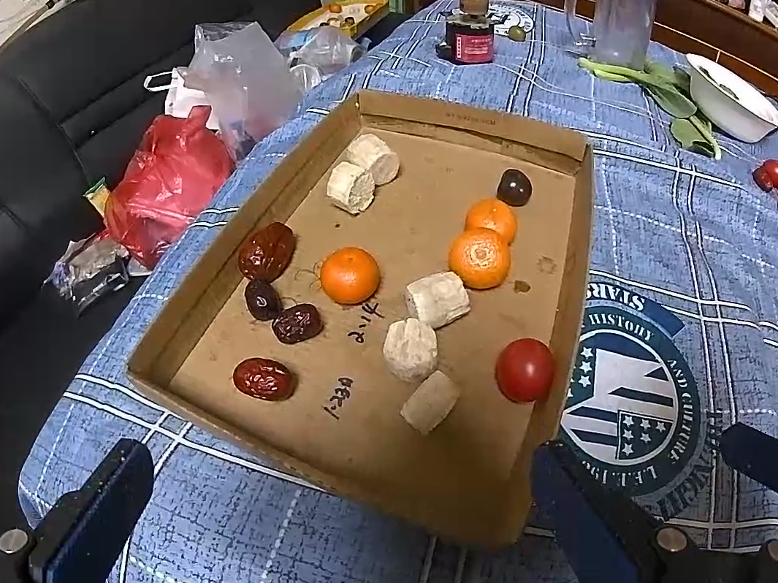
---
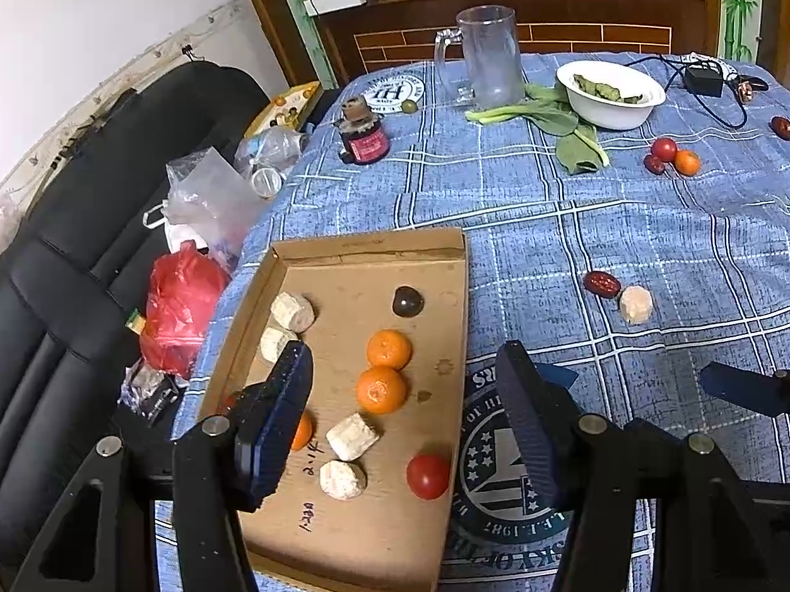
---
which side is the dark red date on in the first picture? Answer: left
